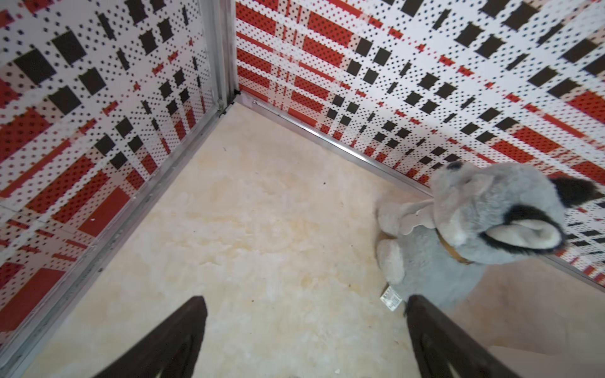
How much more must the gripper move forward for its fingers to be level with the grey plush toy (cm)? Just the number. 11.4
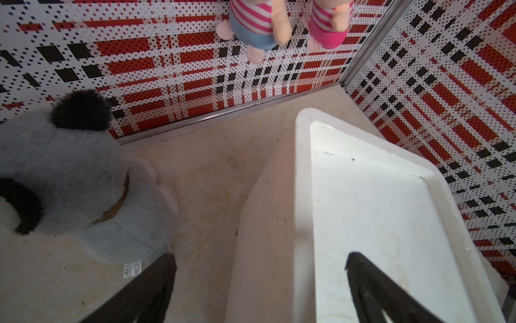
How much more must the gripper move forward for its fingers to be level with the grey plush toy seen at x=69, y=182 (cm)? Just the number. 7.2
